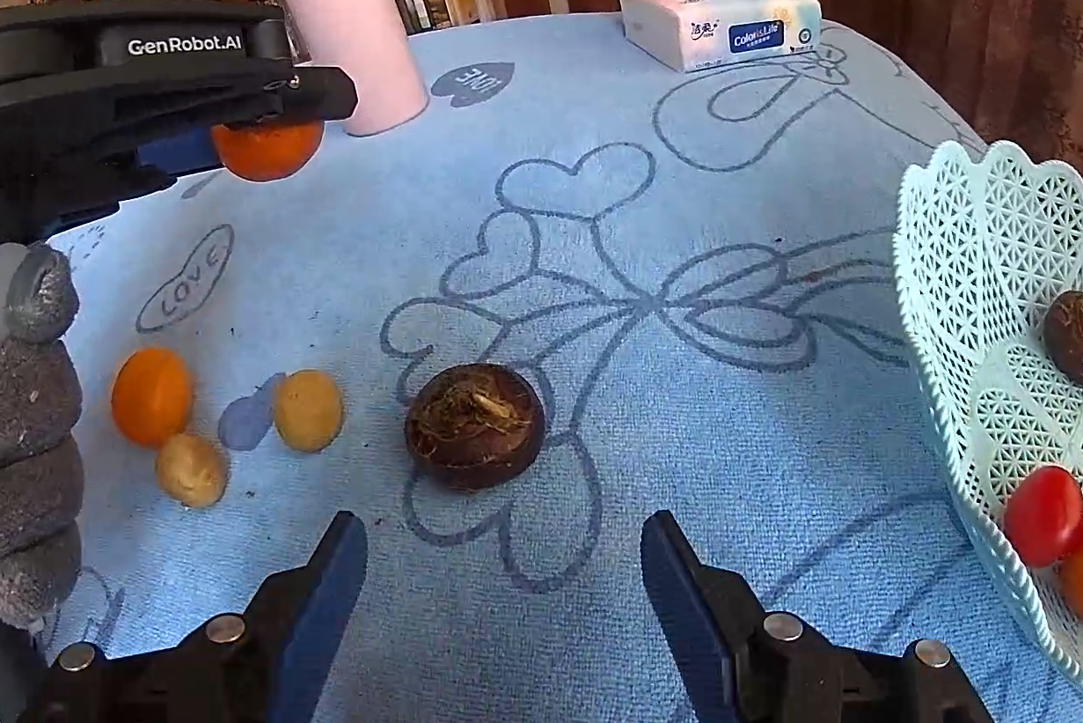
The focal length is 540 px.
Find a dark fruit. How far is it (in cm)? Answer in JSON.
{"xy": [472, 430], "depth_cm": 15.0}
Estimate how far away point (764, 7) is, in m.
0.26
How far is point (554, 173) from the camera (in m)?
0.24
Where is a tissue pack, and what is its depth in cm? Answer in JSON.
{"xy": [713, 0], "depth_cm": 26.5}
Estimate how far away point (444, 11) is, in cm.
99.9
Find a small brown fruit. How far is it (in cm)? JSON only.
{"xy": [189, 466], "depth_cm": 16.5}
